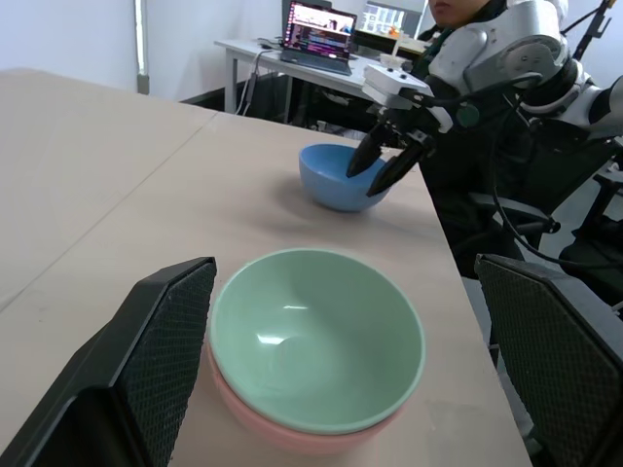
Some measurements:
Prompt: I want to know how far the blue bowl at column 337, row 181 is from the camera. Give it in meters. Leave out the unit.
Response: 0.465

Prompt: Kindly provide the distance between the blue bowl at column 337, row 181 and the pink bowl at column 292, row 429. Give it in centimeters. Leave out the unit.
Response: 32.8

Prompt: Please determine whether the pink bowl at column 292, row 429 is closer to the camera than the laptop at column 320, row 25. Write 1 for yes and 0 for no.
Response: 1

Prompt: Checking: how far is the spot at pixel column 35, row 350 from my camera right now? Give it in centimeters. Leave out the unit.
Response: 25.9

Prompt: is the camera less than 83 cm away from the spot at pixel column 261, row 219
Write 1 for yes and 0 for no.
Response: 1

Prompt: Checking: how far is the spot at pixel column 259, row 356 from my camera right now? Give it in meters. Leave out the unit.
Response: 0.269

